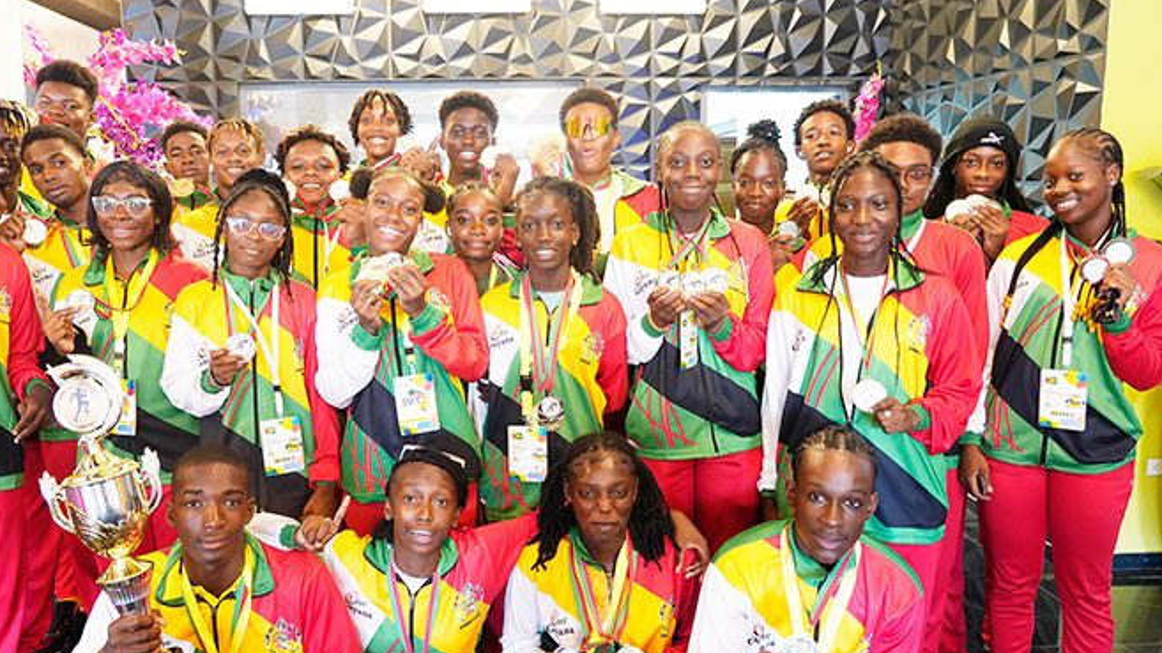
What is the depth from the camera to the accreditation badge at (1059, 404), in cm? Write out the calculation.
Edge pixels: (1063, 369), (1063, 430)
True span parallel to the image plane ≈ 19.4 cm
Span in the image = 430 - 369 = 61 px
Focal length ≈ 960 px
Distance = focal length · true span / span in the image = 960 · 19.4 / 61 = 305.3 cm
